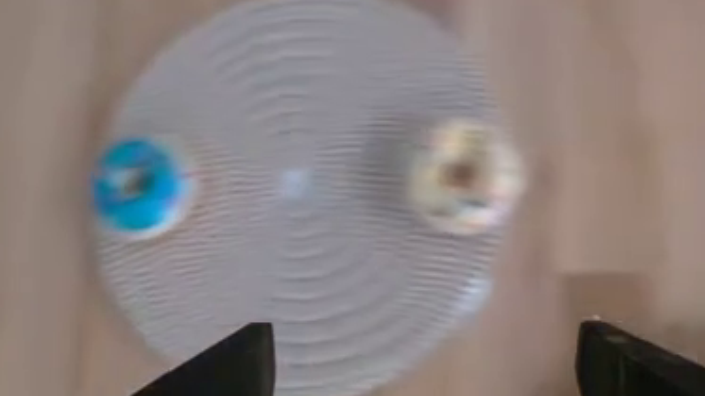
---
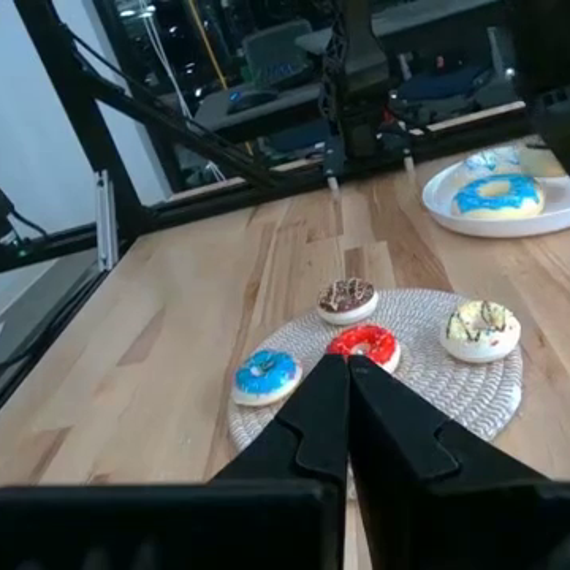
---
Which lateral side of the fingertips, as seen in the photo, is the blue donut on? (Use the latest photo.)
right
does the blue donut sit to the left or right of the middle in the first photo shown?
left
